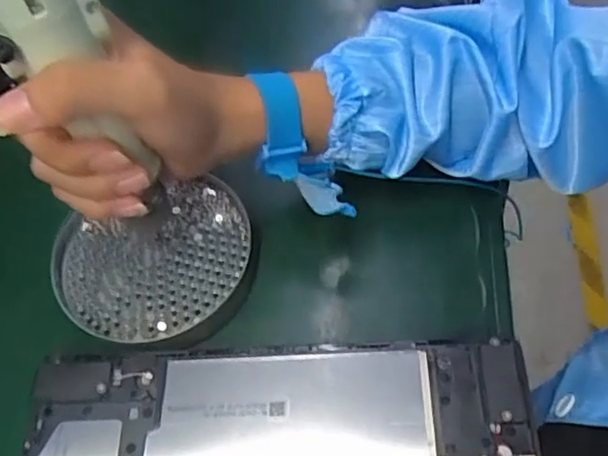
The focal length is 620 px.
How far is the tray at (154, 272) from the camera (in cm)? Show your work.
Edge pixels: (50, 264), (256, 264)
Actual size ≈ 11.8 cm
Apparent size = 256 − 50 = 206 px
Depth = focal length × actual size / apparent size = 620 × 11.8 / 206 = 35.5 cm
